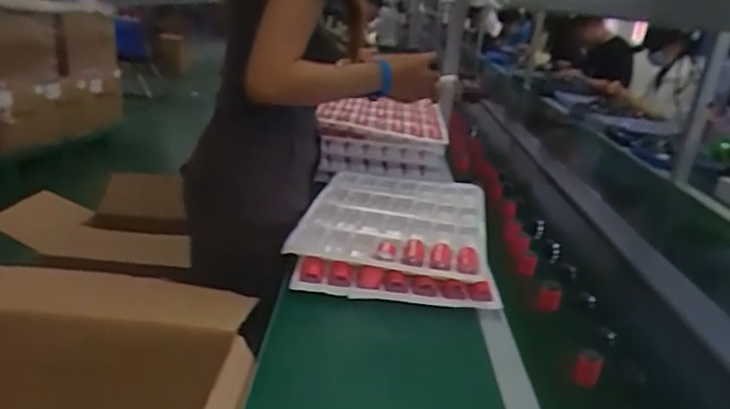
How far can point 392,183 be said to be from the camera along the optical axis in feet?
4.268

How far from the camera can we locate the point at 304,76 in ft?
3.363

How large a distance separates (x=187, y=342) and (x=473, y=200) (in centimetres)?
65.3

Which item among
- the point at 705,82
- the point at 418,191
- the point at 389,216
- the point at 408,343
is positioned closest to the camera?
the point at 408,343

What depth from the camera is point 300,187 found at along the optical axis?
4.087 feet

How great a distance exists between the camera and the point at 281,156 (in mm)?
1184

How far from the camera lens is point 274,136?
1.137m

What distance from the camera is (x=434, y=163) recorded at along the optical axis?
1.356 metres

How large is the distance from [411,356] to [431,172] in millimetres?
557

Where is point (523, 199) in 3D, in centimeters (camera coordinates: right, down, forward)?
(35.1, -1.2, 133.1)

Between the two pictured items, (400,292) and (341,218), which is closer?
(400,292)

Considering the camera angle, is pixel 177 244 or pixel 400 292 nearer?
pixel 400 292

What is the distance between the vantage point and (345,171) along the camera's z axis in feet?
4.613

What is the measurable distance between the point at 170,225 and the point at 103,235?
19.4 cm

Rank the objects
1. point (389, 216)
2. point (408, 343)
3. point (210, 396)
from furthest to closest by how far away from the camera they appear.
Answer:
1. point (389, 216)
2. point (408, 343)
3. point (210, 396)

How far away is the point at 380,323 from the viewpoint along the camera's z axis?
0.897 meters

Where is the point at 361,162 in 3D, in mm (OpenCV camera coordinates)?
(-7, -95, 1377)

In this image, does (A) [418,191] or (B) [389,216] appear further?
(A) [418,191]

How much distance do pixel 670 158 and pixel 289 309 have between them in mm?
1530

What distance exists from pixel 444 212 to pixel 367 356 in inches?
14.40

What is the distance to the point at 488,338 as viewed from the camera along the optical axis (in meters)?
0.880

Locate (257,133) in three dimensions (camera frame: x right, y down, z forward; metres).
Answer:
(-0.200, -0.133, 1.127)

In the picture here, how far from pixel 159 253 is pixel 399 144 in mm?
791
